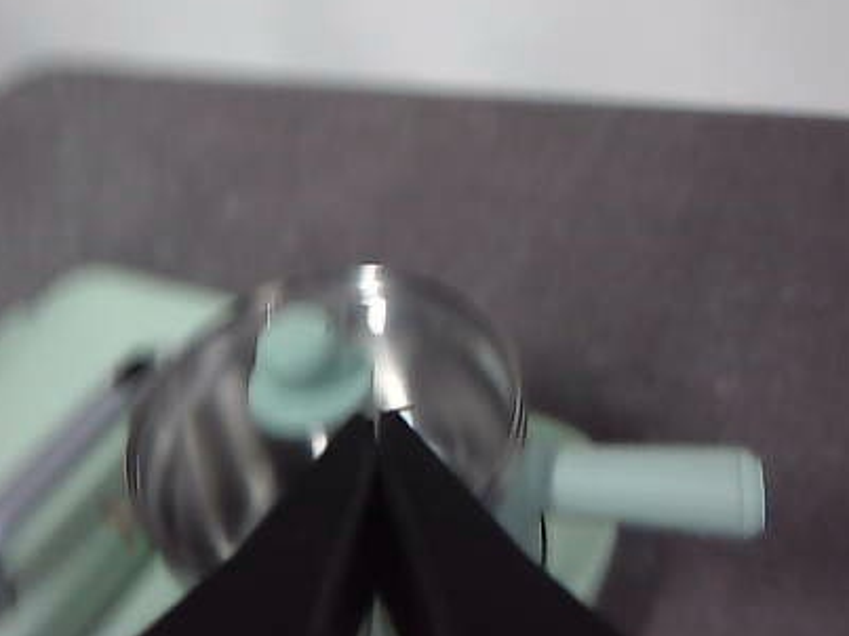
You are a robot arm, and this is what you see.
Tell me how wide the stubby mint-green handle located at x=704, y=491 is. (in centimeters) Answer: 3.0
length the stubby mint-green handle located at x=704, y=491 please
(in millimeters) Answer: 74
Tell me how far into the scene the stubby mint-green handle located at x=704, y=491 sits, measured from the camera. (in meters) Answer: 0.339
